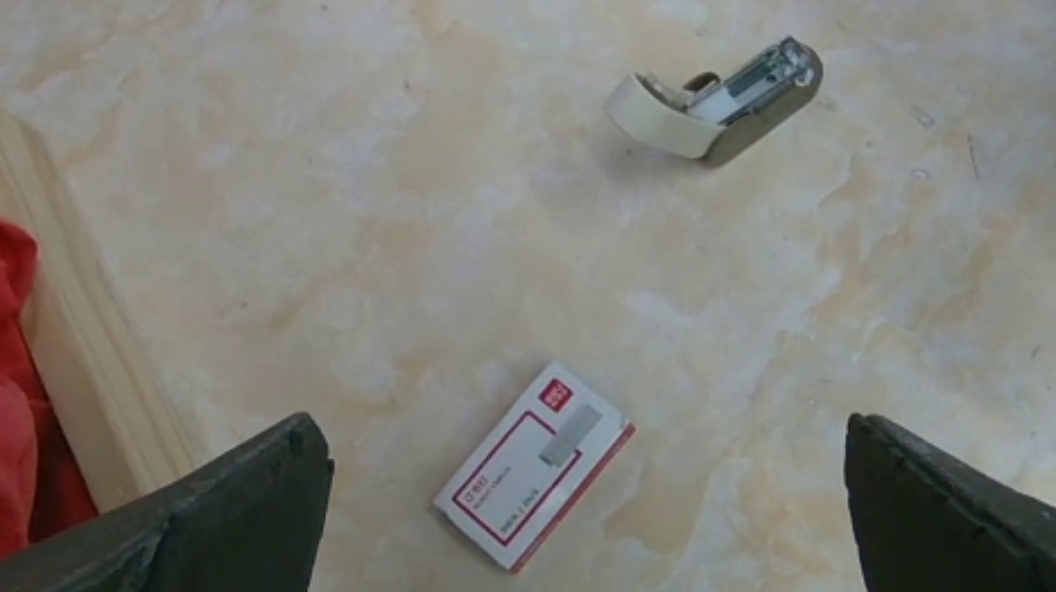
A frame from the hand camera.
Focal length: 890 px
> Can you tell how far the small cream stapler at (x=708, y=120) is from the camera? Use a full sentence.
Measured from the camera, the small cream stapler at (x=708, y=120) is 33.6 centimeters away.
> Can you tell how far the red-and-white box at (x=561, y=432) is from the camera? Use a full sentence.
Measured from the camera, the red-and-white box at (x=561, y=432) is 31.9 centimeters away.
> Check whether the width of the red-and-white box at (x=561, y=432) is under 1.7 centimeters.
No.
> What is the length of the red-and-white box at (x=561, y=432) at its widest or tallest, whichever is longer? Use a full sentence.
The real-world length of the red-and-white box at (x=561, y=432) comes to approximately 6.7 centimeters.
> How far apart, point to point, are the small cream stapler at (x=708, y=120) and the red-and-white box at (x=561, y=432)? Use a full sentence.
distance from the small cream stapler at (x=708, y=120) to the red-and-white box at (x=561, y=432) is roughly 13.0 centimeters
